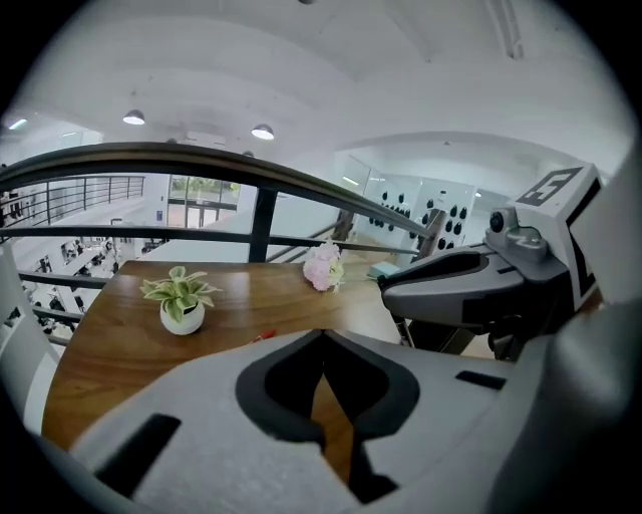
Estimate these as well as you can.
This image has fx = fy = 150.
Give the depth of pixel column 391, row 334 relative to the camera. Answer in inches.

~11 inches

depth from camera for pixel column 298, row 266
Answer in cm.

~47 centimeters

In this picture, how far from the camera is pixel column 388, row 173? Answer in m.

~3.65 meters

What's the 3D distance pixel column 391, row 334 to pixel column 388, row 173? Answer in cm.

~449 centimeters

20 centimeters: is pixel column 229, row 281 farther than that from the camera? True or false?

true

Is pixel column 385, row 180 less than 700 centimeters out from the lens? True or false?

true

